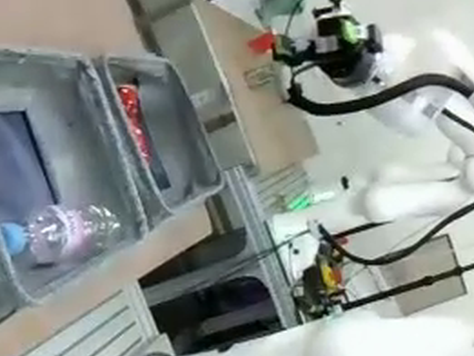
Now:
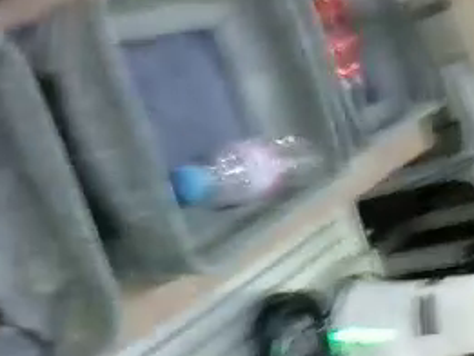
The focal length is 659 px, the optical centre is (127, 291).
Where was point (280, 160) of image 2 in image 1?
[87, 223]
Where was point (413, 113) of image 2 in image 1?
[201, 194]
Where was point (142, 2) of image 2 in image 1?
out of view
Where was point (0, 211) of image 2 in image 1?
out of view
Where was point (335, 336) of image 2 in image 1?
out of view
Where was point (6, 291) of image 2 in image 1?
out of view
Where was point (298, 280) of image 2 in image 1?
out of view
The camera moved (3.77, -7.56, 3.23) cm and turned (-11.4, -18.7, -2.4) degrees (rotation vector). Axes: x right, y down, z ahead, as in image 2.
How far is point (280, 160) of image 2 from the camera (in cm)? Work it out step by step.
Same point in image 1: (87, 223)
Lens distortion: too large to triangulate
Depth by eye ≈ 60.3 cm
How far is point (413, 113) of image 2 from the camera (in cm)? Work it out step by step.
Same point in image 1: (201, 194)
Lens distortion: too large to triangulate
Depth by eye ≈ 80.7 cm
